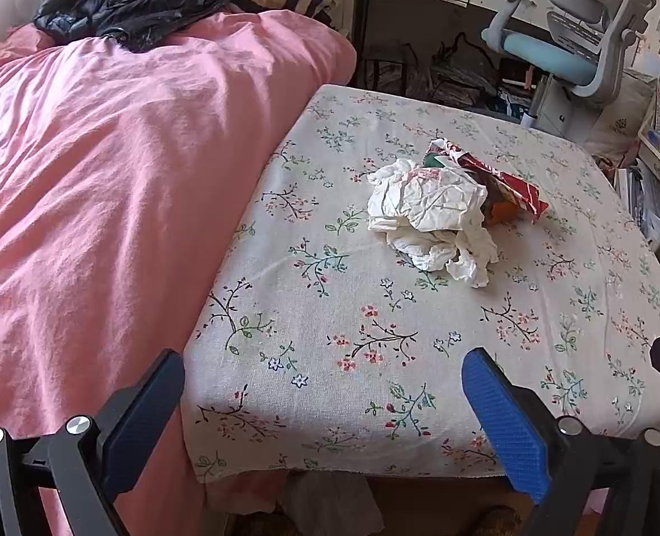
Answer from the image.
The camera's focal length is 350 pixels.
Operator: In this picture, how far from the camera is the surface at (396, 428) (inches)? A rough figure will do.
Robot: 7
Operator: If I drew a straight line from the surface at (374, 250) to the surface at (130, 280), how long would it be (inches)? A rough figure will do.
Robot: 7
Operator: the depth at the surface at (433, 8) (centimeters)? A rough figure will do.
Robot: 132
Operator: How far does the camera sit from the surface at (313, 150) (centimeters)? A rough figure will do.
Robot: 37
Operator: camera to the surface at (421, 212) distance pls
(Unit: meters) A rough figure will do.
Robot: 0.25
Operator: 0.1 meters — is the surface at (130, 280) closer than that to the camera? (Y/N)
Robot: N
